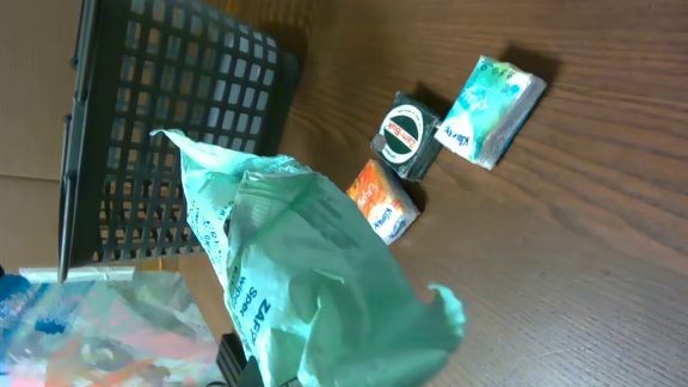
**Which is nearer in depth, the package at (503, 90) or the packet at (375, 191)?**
package

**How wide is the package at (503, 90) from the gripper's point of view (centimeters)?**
5.1

